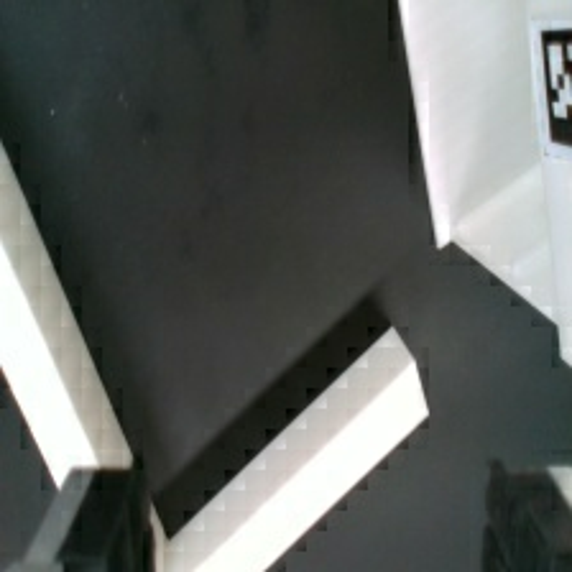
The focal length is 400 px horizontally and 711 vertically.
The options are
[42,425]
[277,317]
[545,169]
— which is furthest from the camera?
[277,317]

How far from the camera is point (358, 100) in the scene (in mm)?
217

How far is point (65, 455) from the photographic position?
197mm

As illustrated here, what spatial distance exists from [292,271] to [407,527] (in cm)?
12.6

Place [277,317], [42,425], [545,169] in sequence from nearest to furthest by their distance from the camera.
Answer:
[545,169], [42,425], [277,317]

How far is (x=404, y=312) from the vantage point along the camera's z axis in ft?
0.792

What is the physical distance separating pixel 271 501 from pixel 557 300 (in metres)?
0.143

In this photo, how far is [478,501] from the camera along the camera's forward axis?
0.271m

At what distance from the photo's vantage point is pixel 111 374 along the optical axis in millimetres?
222

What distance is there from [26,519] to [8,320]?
8.4 centimetres

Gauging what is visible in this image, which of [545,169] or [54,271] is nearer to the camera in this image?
[545,169]

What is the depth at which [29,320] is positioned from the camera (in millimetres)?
183

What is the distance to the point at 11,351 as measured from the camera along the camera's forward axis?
0.184m

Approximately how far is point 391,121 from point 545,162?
0.098 m

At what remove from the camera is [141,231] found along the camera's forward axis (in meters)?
0.212

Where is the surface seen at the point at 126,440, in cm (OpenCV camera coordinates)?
(-9.3, 5.1, 22.9)

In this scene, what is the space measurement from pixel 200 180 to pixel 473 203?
15.5 cm

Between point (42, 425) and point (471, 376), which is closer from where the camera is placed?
point (42, 425)

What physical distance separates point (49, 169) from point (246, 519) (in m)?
0.142

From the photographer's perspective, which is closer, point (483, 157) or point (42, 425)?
point (42, 425)

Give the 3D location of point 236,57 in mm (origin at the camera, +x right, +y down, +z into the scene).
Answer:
(-27, -64, 205)

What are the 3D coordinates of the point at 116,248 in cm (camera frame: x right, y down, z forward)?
(-9.1, -1.0, 21.2)

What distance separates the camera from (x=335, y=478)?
218 millimetres
